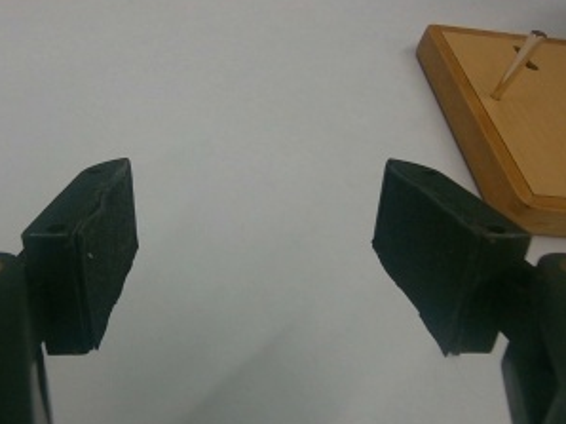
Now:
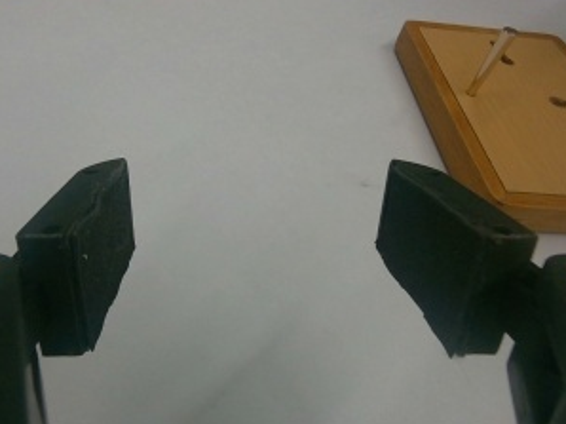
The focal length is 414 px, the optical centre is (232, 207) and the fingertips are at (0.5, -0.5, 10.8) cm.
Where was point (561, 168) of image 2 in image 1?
out of view
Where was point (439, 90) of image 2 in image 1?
[463, 94]
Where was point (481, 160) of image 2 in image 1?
[507, 163]
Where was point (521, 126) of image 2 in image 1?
[547, 130]
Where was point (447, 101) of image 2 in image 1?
[471, 105]
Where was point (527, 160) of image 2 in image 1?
[554, 164]
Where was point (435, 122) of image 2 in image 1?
[459, 125]
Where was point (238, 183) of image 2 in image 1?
[251, 184]
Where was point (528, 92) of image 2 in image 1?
[554, 97]
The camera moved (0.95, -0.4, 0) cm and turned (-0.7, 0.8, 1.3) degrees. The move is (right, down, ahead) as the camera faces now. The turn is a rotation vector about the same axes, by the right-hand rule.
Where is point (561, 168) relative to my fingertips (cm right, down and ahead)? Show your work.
Match in image 1: out of view, so can't triangulate
Depth by eye ~ 22.2 cm
Right of the camera ~ 17.9 cm
Down from the camera ~ -2.1 cm
Offset = (right, down, depth) - fingertips = (17.9, -2.1, 22.2) - (0.5, -0.5, 10.8) = (17.4, -1.6, 11.4) cm
Between the fingers? no
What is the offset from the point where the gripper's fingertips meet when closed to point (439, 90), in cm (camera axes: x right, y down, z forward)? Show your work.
Match in image 1: (463, 94)
Lens distortion: small
Corrected for the turn = (463, 94) rotated by (0.7, -0.8, -1.3) degrees = (454, 84)
Shift in x = 454 - 439 = 15 px
Pixels from centre = 454 - 232 = 222 px
Depth = (focal length * move right - pixels from centre * move ahead) / shift = (414 * 0.95 - 222 * 0) / 15 = (393.3 - 0) / 15 = 393.3 / 15 = 26.2 cm
Right of the camera ~ 13.3 cm
Down from the camera ~ -7.5 cm
Offset = (right, down, depth) - fingertips = (13.3, -7.5, 26.2) - (0.5, -0.5, 10.8) = (12.8, -7.0, 15.4) cm
Between the fingers? no
